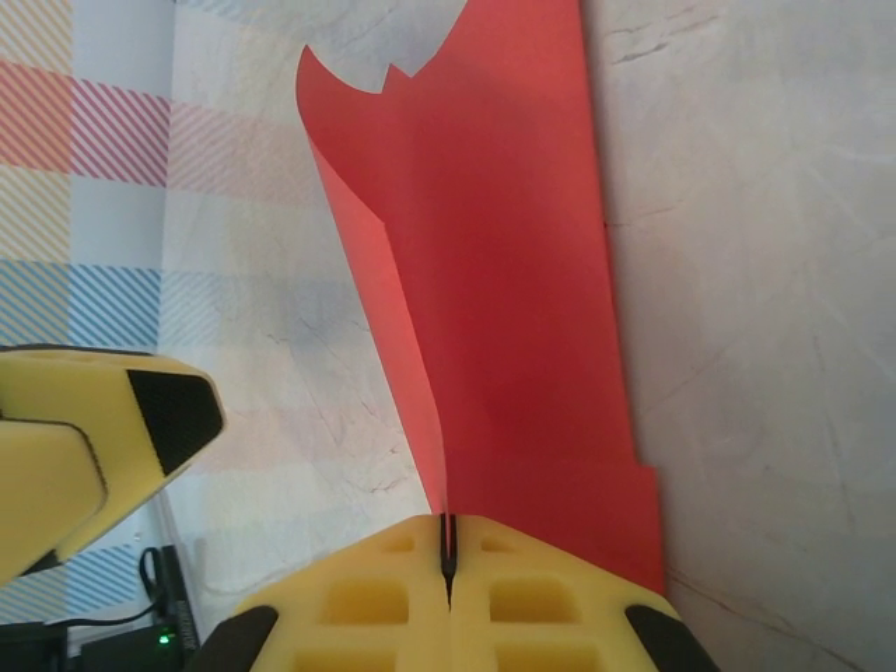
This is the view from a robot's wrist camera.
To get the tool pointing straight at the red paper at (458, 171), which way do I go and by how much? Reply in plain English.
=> To point right at the red paper at (458, 171), I need to shift 2 millimetres right and 53 millimetres up.
